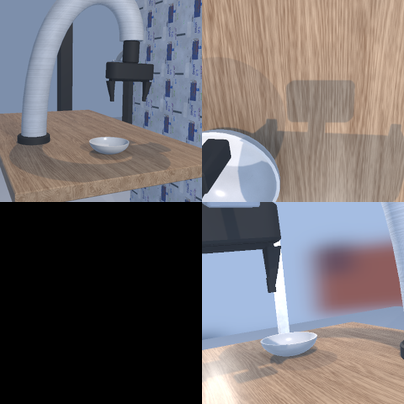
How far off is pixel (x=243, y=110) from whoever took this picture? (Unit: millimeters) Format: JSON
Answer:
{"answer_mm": 249}
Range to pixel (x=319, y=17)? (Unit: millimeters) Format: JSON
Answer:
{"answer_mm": 197}
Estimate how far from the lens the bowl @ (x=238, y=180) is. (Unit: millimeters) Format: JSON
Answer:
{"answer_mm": 283}
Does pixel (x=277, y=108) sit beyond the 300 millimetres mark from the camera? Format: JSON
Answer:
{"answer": false}
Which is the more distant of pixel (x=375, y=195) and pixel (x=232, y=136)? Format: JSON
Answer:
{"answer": "pixel (x=375, y=195)"}
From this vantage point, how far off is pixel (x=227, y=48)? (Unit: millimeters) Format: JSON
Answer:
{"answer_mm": 225}
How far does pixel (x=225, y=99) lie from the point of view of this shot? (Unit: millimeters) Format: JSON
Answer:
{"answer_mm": 248}
